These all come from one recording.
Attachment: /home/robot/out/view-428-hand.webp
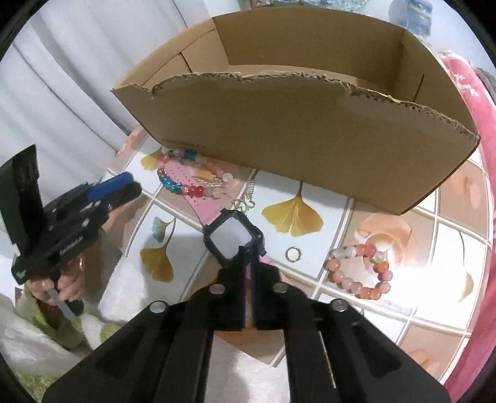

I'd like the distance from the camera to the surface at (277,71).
9.1 inches from the camera.

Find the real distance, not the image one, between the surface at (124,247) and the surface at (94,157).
It's about 47.1 inches.

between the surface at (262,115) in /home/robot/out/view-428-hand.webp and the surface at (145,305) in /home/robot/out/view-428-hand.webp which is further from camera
The surface at (145,305) in /home/robot/out/view-428-hand.webp, by depth.

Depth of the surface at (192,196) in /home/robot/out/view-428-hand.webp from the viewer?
The depth is 7.8 inches.

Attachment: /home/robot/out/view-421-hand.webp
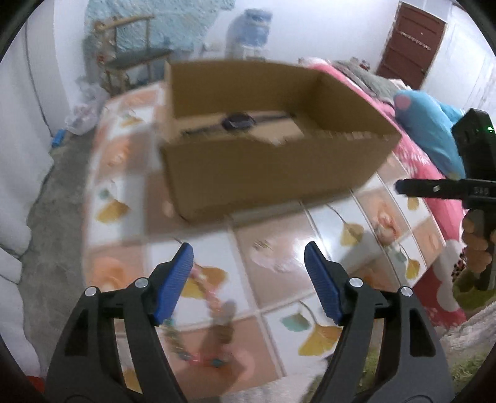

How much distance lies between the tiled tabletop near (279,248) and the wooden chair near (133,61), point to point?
About 48.4 inches.

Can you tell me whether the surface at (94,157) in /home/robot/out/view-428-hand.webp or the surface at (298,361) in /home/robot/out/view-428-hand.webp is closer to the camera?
Should be the surface at (298,361) in /home/robot/out/view-428-hand.webp.

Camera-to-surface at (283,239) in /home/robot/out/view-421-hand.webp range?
Approximately 8.3 inches.

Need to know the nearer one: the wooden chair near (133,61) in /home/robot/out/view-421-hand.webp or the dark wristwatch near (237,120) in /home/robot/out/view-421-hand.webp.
That's the dark wristwatch.

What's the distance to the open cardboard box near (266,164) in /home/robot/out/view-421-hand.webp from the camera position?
I'd estimate 6.3 inches.

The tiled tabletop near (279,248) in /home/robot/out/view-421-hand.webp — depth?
It's roughly 8.1 inches from the lens.

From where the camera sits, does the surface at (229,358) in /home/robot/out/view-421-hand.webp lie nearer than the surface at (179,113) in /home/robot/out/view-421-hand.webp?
yes

